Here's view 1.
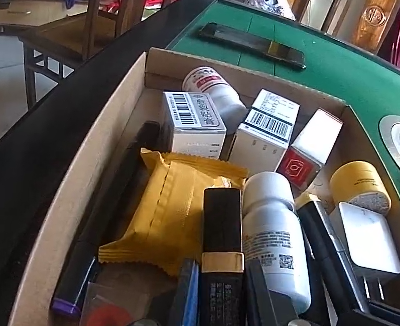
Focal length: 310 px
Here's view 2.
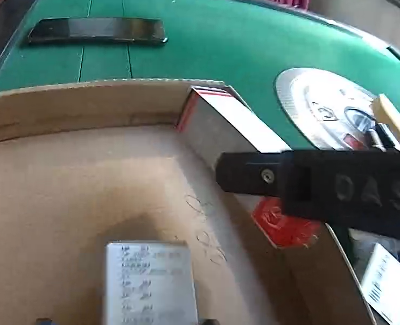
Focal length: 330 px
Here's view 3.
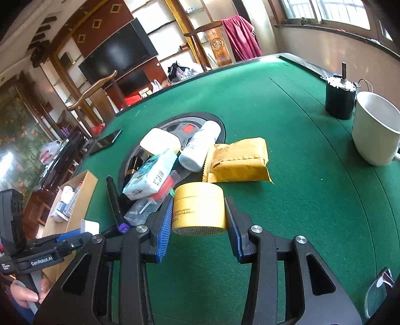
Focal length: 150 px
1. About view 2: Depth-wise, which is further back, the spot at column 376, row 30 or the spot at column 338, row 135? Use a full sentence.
Between the spot at column 376, row 30 and the spot at column 338, row 135, the greater distance from the camera belongs to the spot at column 376, row 30.
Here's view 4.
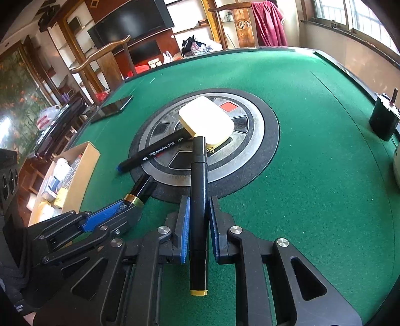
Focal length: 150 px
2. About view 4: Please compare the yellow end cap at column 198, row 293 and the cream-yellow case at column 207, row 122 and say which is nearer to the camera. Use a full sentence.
The nearer to the camera, of the yellow end cap at column 198, row 293 and the cream-yellow case at column 207, row 122, is the yellow end cap.
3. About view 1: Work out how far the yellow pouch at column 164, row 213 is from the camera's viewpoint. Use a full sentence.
Looking through the camera, the yellow pouch at column 164, row 213 is about 136 mm away.
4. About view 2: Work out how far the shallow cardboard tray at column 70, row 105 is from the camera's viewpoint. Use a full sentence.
Looking through the camera, the shallow cardboard tray at column 70, row 105 is about 209 mm away.
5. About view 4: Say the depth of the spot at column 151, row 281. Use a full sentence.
The z-distance from the camera to the spot at column 151, row 281 is 45 mm.
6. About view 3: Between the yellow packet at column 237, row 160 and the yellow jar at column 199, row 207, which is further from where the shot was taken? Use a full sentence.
Comparing the yellow packet at column 237, row 160 and the yellow jar at column 199, row 207, the more distant object is the yellow packet.
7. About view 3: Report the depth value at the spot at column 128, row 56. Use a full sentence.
The spot at column 128, row 56 is at a depth of 1589 mm.
